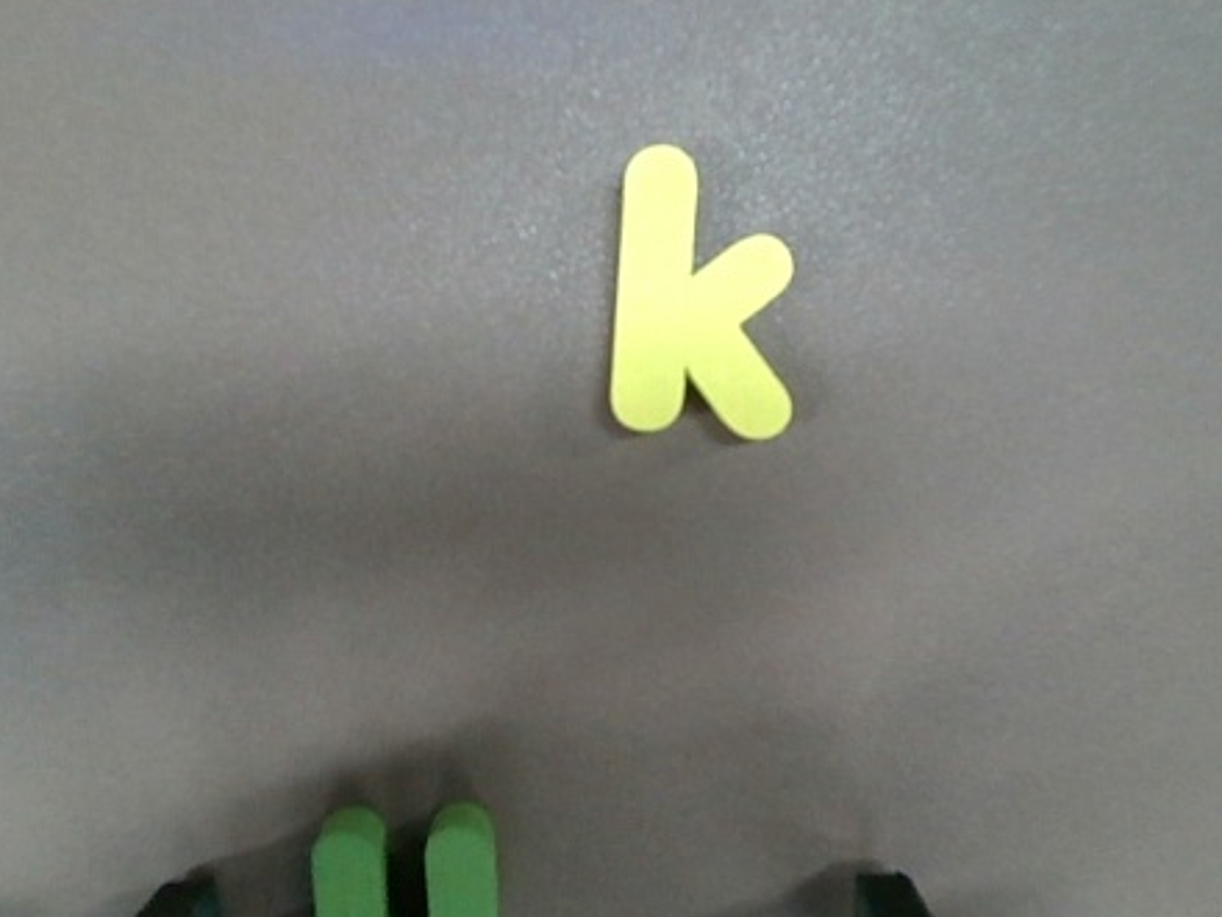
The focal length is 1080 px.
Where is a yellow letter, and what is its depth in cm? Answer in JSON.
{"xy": [681, 318], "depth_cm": 12.8}
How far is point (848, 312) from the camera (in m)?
0.136
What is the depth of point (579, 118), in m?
0.131
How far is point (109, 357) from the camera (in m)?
0.133
